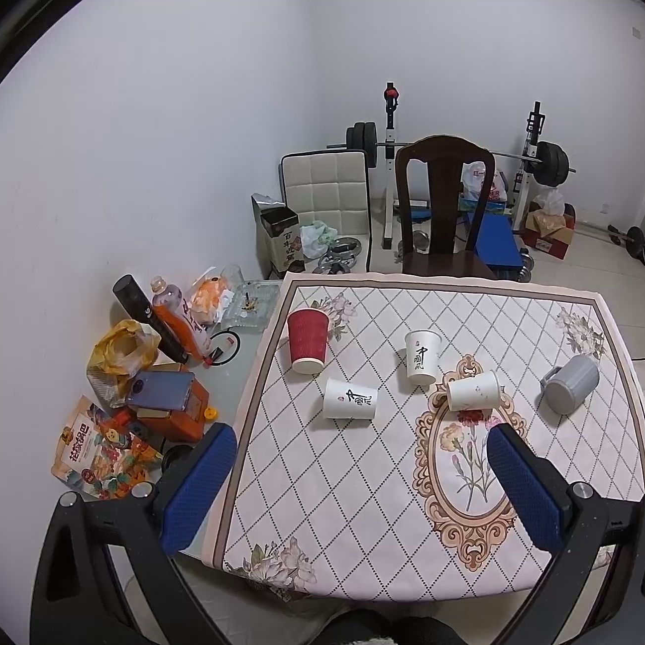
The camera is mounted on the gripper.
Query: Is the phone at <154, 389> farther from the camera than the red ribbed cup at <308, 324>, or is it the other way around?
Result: the red ribbed cup
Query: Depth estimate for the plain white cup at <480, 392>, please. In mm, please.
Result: approx. 488 millimeters
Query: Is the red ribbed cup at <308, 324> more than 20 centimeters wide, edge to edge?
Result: nope
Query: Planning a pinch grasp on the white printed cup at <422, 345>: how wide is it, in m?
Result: approx. 0.060 meters
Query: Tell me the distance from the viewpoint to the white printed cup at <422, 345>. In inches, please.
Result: approx. 21.8 inches
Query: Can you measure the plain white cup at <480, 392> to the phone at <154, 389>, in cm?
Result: approx. 57.4 centimeters
